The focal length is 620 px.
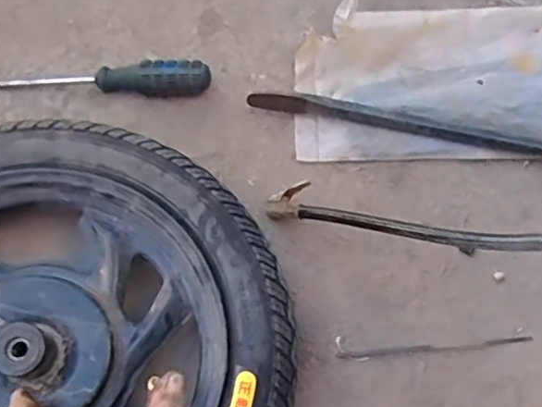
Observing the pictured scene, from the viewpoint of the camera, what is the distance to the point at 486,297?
50.0 cm

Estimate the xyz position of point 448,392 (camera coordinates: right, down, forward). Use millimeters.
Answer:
(140, 150, 474)

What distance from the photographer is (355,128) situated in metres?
0.547

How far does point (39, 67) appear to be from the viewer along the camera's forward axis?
1.870 feet

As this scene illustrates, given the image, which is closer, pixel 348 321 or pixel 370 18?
pixel 348 321

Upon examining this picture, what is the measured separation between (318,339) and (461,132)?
0.220 meters

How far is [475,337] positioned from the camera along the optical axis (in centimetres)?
48.7

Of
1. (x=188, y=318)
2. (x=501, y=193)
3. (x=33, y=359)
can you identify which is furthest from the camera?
(x=501, y=193)

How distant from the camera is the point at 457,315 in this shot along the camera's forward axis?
493 mm

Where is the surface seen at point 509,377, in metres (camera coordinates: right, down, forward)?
(0.190, 0.139, 0.476)

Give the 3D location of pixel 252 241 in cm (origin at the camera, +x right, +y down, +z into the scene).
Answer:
(-1.3, 2.9, 45.6)

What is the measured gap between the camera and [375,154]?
1.771 ft

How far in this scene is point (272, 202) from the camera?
0.512 metres

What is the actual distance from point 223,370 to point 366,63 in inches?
12.12

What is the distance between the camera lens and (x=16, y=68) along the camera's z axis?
57.0 centimetres

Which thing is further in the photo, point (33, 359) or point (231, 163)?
point (231, 163)

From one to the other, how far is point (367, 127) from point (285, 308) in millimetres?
191

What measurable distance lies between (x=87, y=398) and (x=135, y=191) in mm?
152

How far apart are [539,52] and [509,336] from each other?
10.34 inches

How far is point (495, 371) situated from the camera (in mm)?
478

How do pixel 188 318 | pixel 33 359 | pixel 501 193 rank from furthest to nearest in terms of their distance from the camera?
pixel 501 193 > pixel 188 318 > pixel 33 359

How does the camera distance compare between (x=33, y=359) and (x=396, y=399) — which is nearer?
(x=33, y=359)

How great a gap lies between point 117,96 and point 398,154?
0.829 ft
